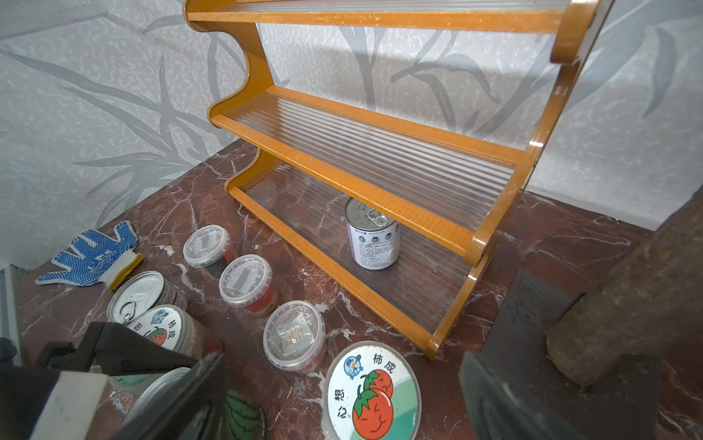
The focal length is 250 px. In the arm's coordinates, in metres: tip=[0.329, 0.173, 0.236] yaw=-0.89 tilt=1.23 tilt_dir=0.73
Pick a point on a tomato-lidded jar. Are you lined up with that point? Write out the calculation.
Tomato-lidded jar: at (374, 393)
Going straight down, the gripper lands at: (372, 421)
Error right in the image ~ 0.003 m
Error up in the image ~ 0.018 m
Image right, in the arm's axes = (cos(yaw), sin(yaw)) = (cos(-0.89), sin(-0.89)) = (0.629, -0.777)
Image up, in the arm's axes = (-sin(yaw), cos(yaw)) = (0.777, 0.629)
Move = error right * image right + error up * image up = 0.003 * (0.629, -0.777) + 0.018 * (0.777, 0.629) = (0.016, 0.009) m
Goal = tip + move = (0.329, 0.173) + (0.016, 0.009) = (0.345, 0.182) m
Distance to move = sqrt(0.016**2 + 0.009**2) = 0.018 m
Lined up (within 0.02 m)? 0.018 < 0.02, so yes
